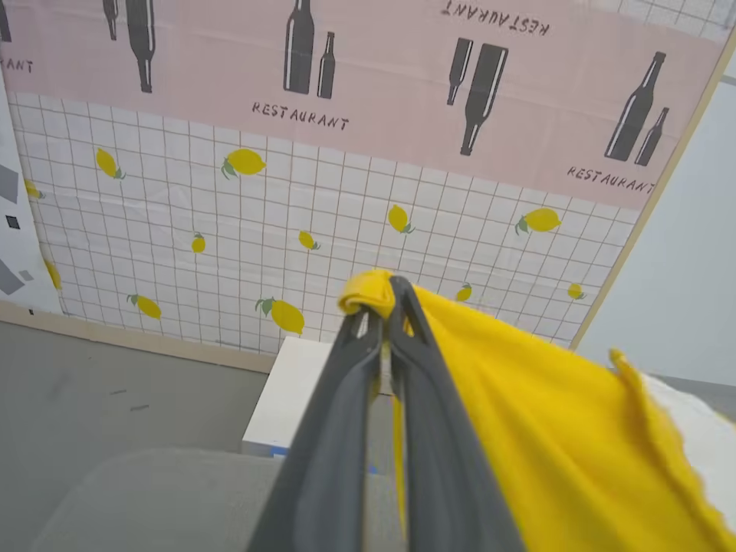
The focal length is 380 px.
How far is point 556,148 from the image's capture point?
0.647m

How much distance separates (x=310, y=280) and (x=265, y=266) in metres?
0.100

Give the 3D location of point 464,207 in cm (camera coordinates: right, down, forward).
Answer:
(18.7, -13.4, 71.2)

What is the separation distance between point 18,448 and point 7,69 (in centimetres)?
71.1

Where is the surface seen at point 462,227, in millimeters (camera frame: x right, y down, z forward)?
(188, -98, 731)

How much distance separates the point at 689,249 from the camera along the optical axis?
2.995 ft

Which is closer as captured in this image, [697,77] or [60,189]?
[697,77]

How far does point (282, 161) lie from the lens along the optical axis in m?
0.683

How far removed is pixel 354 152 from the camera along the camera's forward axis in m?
0.669

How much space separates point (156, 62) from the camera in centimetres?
60.5

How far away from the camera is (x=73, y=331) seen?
3.046 ft

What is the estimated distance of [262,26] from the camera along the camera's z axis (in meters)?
0.573

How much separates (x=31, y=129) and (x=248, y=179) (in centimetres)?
41.7

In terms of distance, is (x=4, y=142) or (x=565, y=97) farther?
(x=4, y=142)

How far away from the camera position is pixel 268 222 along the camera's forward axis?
747 millimetres

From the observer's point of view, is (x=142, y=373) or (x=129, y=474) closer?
(x=129, y=474)

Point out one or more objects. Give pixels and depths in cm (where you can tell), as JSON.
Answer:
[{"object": "lemon-patterned wall panel", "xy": [310, 222], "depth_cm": 74.2}, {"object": "white box", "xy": [292, 399], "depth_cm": 75.7}, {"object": "garment", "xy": [518, 428]}]

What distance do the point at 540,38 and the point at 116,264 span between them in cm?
93.7
